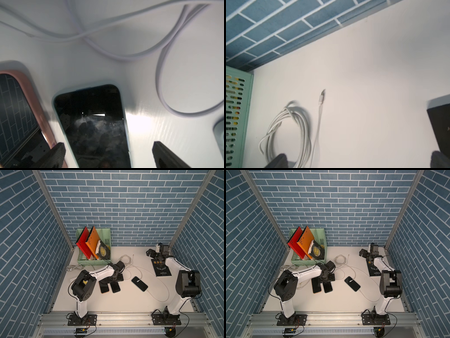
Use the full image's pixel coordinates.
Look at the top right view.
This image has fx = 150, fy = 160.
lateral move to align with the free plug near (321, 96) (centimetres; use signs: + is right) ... -7.0
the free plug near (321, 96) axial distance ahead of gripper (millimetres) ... 190
